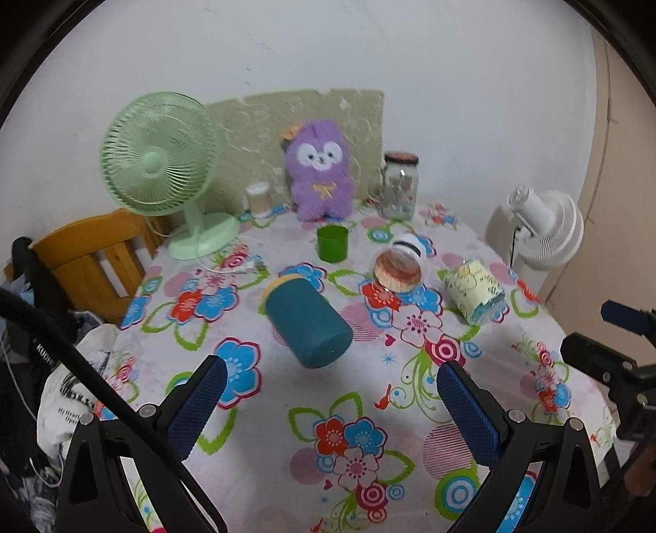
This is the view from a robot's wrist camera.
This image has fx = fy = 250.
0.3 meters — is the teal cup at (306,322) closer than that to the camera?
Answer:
Yes.
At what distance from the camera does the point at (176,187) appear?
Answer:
It's about 32.6 centimeters away.
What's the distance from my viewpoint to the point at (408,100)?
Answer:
Approximately 46.5 centimeters.
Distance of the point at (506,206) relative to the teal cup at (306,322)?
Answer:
About 87.0 centimeters.
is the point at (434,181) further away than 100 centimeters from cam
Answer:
No.
